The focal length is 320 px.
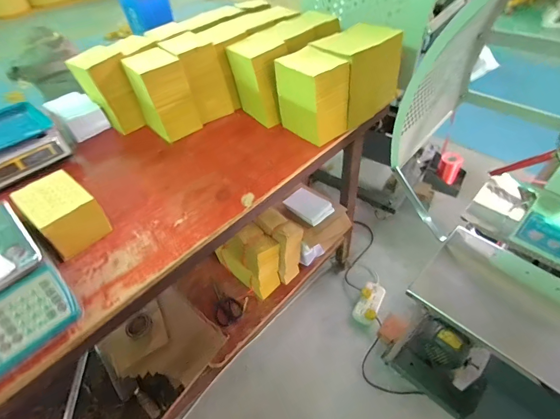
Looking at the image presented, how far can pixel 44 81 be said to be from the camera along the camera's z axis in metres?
2.14

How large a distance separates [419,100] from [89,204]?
110.6 cm

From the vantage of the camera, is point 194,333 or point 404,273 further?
point 404,273

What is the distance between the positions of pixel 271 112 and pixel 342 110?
0.21 metres

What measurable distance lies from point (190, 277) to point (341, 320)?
68.0 cm

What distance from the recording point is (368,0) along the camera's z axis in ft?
3.36

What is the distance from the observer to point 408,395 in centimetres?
120.4

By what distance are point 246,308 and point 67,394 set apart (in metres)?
0.61

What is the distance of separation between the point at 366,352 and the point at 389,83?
3.349 feet

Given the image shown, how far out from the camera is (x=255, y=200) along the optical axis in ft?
2.50

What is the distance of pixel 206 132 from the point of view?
95.7cm

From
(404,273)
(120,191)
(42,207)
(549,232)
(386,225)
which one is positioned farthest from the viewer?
(386,225)

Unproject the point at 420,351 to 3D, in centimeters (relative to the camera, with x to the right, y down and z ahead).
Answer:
(48.0, 48.3, 108.7)

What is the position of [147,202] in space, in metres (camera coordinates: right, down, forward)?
(-0.324, -0.017, 0.778)

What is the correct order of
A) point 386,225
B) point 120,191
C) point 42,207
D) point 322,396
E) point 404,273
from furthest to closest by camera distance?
point 386,225 → point 404,273 → point 322,396 → point 120,191 → point 42,207

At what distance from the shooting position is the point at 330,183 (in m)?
1.78

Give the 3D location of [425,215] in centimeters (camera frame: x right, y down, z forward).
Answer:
(38.6, 1.5, 84.7)

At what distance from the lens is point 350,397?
4.059 feet

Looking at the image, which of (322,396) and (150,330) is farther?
(322,396)

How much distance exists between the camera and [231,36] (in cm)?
94.7

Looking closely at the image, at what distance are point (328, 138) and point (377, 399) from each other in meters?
1.02

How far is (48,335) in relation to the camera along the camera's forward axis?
0.54m

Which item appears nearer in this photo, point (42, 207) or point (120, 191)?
point (42, 207)
